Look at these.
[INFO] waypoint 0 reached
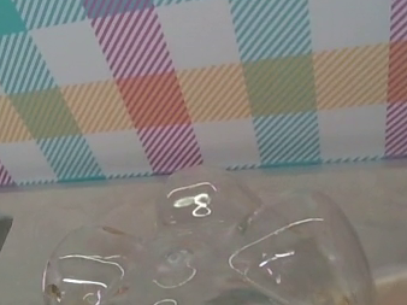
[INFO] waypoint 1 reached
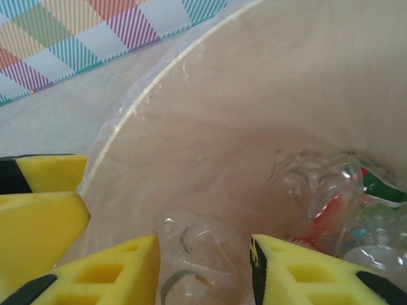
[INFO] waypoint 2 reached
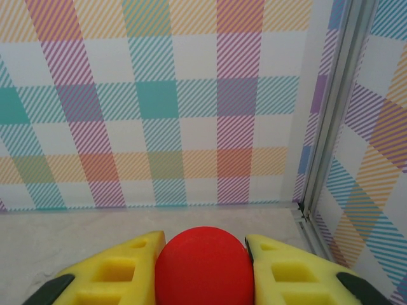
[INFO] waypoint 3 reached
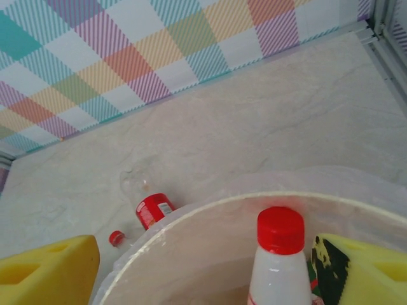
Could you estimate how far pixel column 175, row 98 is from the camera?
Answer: 67.1 centimetres.
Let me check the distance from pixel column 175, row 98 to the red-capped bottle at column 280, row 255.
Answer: 57.0 centimetres.
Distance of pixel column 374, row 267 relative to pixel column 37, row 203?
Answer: 84.6 centimetres.
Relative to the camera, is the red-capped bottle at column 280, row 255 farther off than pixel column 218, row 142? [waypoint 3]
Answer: No.
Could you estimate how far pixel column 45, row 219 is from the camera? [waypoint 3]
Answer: 68.2 centimetres.
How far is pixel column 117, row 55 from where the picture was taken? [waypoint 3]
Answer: 58.6 centimetres.
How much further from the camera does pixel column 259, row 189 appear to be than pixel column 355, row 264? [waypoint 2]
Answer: 17.5 centimetres.
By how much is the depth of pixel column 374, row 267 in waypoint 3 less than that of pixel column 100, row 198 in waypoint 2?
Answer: 63.7 centimetres.
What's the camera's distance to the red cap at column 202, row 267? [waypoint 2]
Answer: 6.8 centimetres.
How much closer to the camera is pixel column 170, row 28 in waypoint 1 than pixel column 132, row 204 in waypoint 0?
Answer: 13.2 centimetres.
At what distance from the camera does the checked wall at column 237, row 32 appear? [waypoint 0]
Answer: 58.5 centimetres.
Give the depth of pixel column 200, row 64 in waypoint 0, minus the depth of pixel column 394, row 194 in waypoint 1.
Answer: 41.3 centimetres.
